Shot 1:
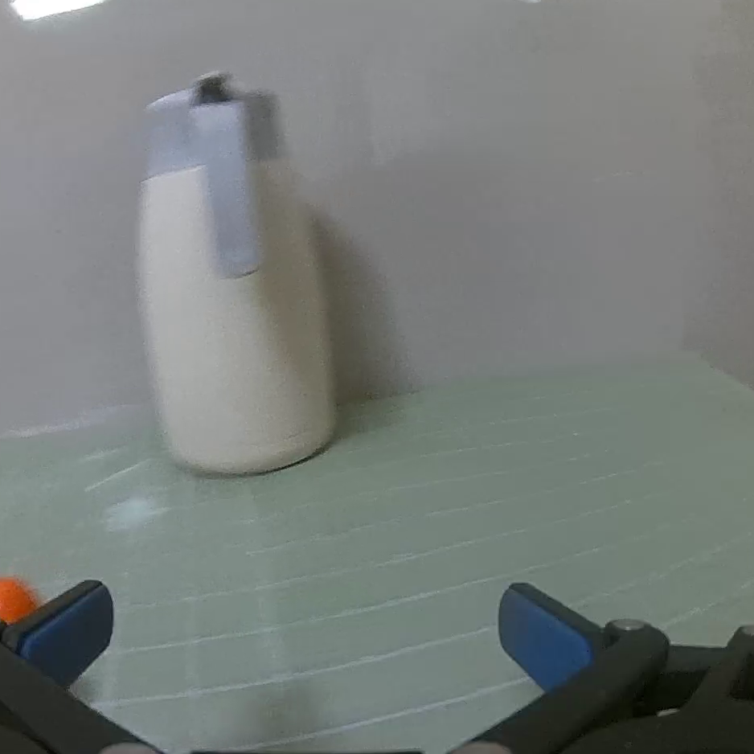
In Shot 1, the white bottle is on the left.
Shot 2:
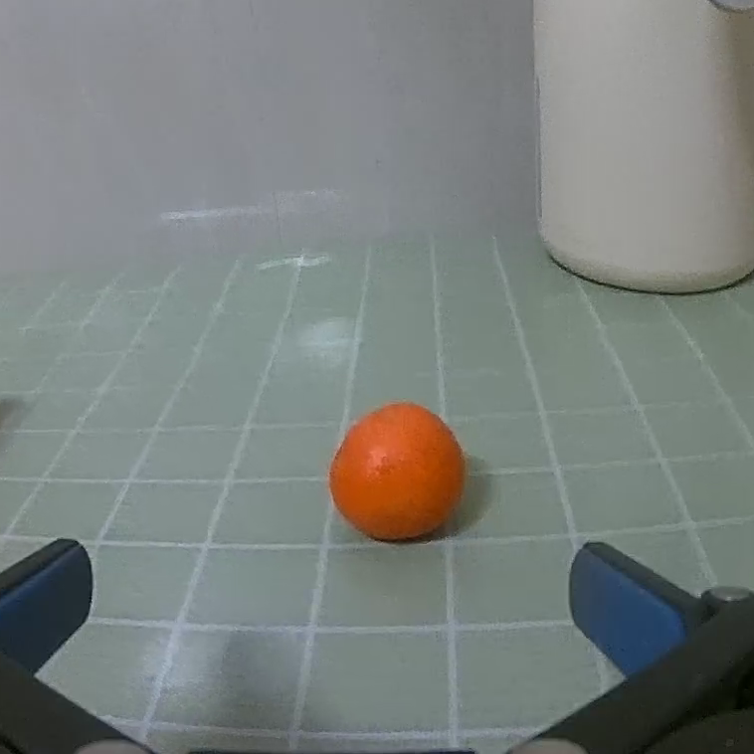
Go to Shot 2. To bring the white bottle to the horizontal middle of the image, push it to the left.
